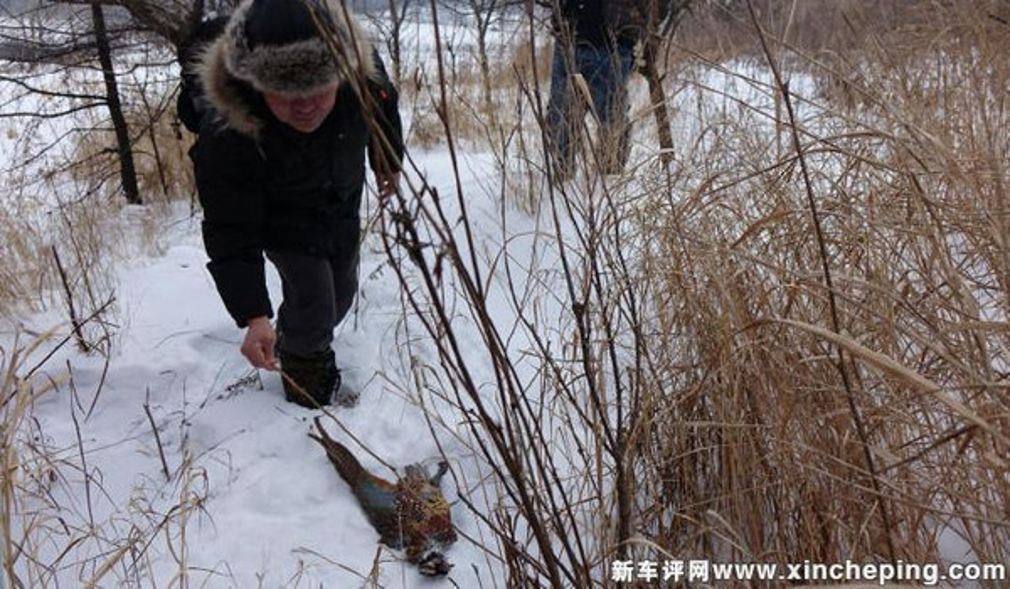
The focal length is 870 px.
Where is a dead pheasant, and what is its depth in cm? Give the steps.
Location: (399, 507)
Opposite edges: (315, 423), (451, 566)
Size in pixels = sqrt((451 - 315)**2 + (566 - 423)**2) = 197 px
Real size ~ 49.0 cm
Depth = focal length * real size / size in pixels = 870 * 49.0 / 197 = 216.4 cm
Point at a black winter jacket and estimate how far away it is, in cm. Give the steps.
Location: (285, 179)
Opposite edges: (211, 273), (379, 61)
Size in pixels = sqrt((379 - 211)**2 + (273 - 61)**2) = 270 px
Real size ~ 77.4 cm
Depth = focal length * real size / size in pixels = 870 * 77.4 / 270 = 249.4 cm
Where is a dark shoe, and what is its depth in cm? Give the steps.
Location: (310, 377)
Opposite edges: (281, 367), (339, 389)
Size in pixels = sqrt((339 - 281)**2 + (389 - 367)**2) = 62 px
Real size ~ 19.0 cm
Depth = focal length * real size / size in pixels = 870 * 19.0 / 62 = 266.6 cm
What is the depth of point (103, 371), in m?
2.737
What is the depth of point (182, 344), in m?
2.944
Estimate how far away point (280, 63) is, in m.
2.217
